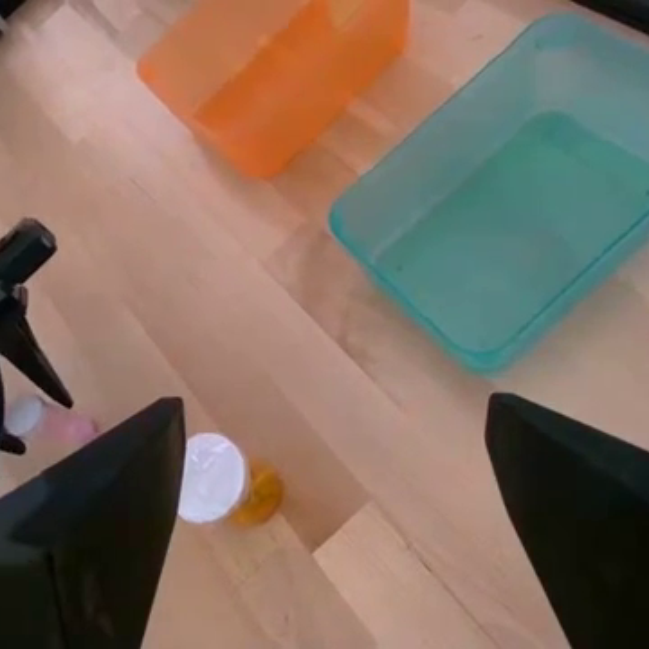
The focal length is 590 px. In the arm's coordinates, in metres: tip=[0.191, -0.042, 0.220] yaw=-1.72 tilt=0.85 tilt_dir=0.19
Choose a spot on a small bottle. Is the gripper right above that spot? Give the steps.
Small bottle: pixel (235, 485)
Going straight down, the gripper lands at: (464, 530)
Error right in the image ≈ -0.102 m
Error up in the image ≈ 0.019 m
Image right, in the arm's axes = (cos(yaw), sin(yaw)) = (cos(-1.72), sin(-1.72)) = (-0.149, -0.989)
Image up, in the arm's axes = (-sin(yaw), cos(yaw)) = (0.989, -0.149)
Move = error right × image right + error up × image up = -0.102 × (-0.149, -0.989) + 0.019 × (0.989, -0.149) = (0.034, 0.098) m
Goal = tip + move = (0.191, -0.042) + (0.034, 0.098) = (0.225, 0.056) m
Distance to move = √(0.034² + 0.098²) = 0.104 m
Lined up (within 0.02 m)? 0.104 ≥ 0.02, so no
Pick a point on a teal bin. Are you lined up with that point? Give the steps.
Teal bin: pixel (543, 173)
Going straight down, the gripper lands at: (464, 530)
Error right in the image ≈ 0.076 m
Error up in the image ≈ 0.214 m
Image right, in the arm's axes = (cos(yaw), sin(yaw)) = (cos(-1.72), sin(-1.72)) = (-0.149, -0.989)
Image up, in the arm's axes = (-sin(yaw), cos(yaw)) = (0.989, -0.149)
Move = error right × image right + error up × image up = 0.076 × (-0.149, -0.989) + 0.214 × (0.989, -0.149) = (0.200, -0.107) m
Goal = tip + move = (0.191, -0.042) + (0.200, -0.107) = (0.391, -0.149) m
Distance to move = √(0.200² + (-0.107)²) = 0.227 m
Lined up (within 0.02 m)? 0.227 ≥ 0.02, so no
